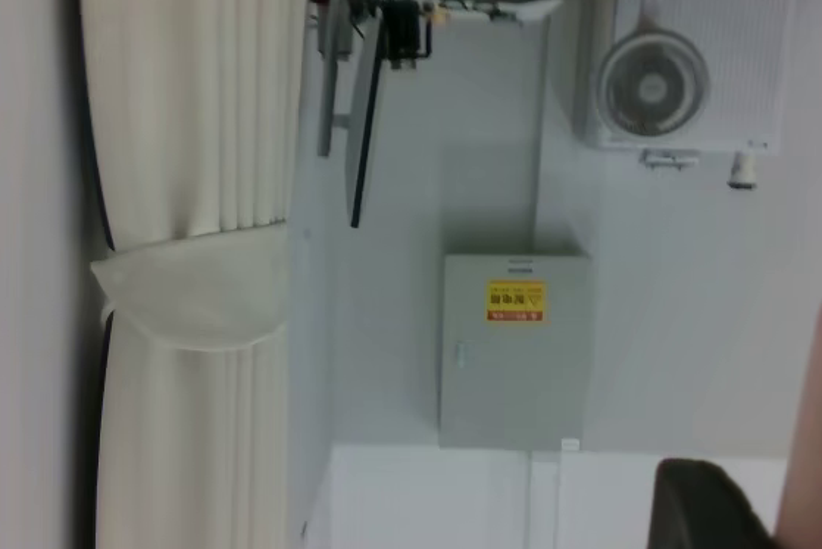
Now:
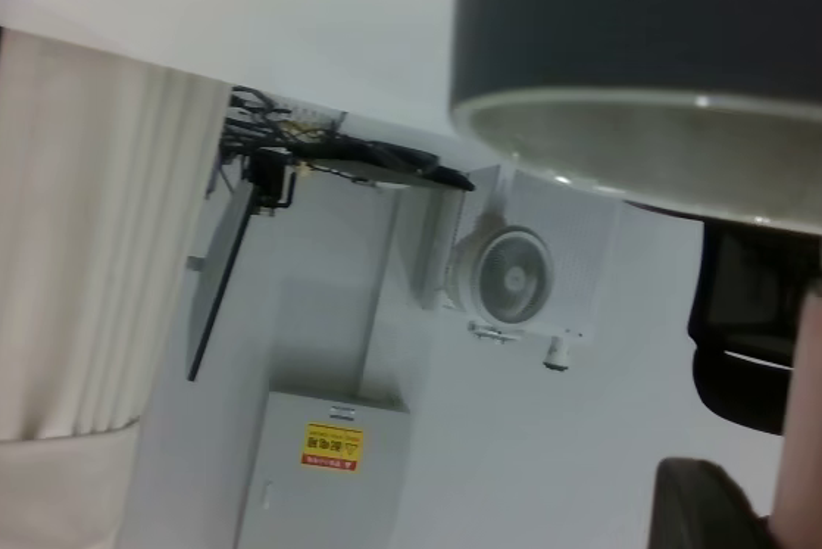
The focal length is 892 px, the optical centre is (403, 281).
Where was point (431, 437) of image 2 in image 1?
[616, 279]
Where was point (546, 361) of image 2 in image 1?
[730, 181]
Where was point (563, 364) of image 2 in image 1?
[750, 181]
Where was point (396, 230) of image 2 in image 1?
[548, 71]
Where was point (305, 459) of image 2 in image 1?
[490, 316]
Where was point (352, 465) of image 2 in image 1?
[538, 316]
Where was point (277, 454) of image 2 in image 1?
[462, 314]
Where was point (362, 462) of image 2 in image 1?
[548, 312]
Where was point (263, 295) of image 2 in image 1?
[424, 162]
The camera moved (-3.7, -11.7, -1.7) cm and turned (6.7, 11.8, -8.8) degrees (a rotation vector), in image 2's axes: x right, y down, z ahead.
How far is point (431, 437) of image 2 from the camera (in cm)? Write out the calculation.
Match in image 1: (616, 279)
Lens distortion: small
Corrected for the turn = (616, 279) rotated by (-6.7, -11.8, 8.8) degrees = (420, 401)
Disparity in y = 401 - 437 = -36 px
Pixels from centre = 401 - 281 = 120 px
Depth = (focal length * move down - pixels from centre * move ahead) / disparity = (892 * (-11.7) - 120 * (-1.7)) / (-36) = (-10436.4 - (-204)) / (-36) = -10232.4 / (-36) = 284.2 cm
